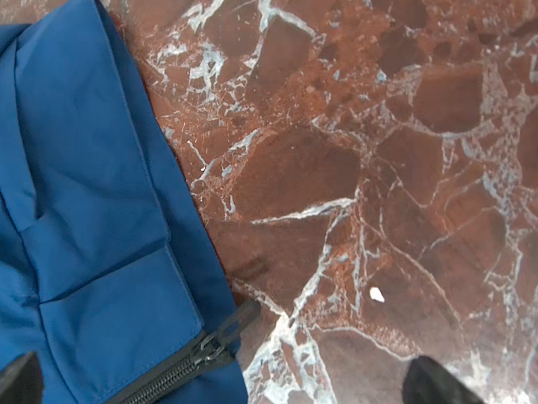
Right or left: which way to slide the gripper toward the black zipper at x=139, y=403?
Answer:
left
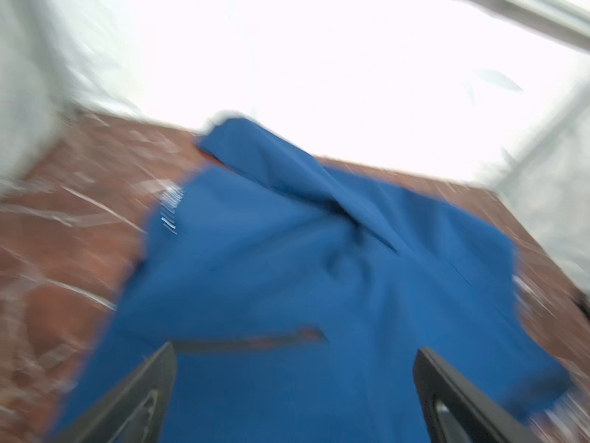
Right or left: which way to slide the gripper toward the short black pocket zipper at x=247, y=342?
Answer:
left
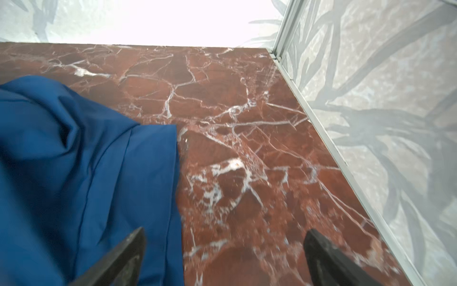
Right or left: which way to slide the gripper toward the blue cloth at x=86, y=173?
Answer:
left
